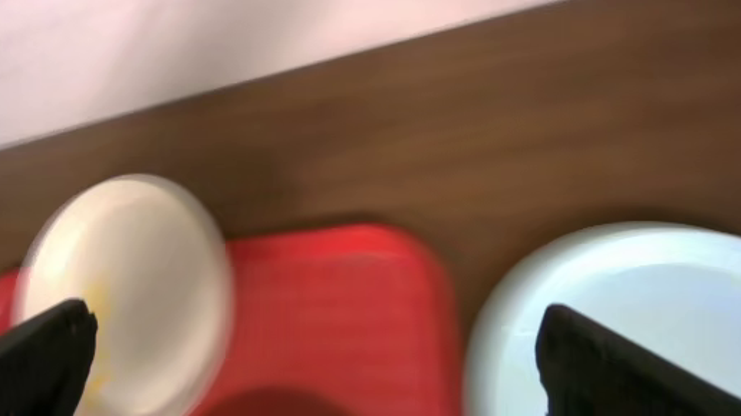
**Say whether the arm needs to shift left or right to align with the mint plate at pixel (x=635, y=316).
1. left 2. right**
2

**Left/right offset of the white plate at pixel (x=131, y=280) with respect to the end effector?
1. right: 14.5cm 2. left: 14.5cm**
2

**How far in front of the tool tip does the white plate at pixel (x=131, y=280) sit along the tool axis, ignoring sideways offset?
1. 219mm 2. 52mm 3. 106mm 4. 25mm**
1

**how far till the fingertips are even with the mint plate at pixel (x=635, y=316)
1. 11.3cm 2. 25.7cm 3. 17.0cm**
1

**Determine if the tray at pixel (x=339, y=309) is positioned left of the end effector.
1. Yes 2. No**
2

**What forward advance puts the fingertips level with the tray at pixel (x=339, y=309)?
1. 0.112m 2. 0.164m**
2

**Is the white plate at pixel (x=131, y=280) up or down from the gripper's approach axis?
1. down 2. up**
1

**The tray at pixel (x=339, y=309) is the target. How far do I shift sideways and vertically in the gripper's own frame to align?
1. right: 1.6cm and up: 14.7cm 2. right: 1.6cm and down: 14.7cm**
2

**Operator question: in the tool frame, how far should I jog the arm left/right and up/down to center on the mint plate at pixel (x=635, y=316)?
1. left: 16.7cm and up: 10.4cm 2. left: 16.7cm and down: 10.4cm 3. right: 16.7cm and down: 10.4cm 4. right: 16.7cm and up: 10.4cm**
3

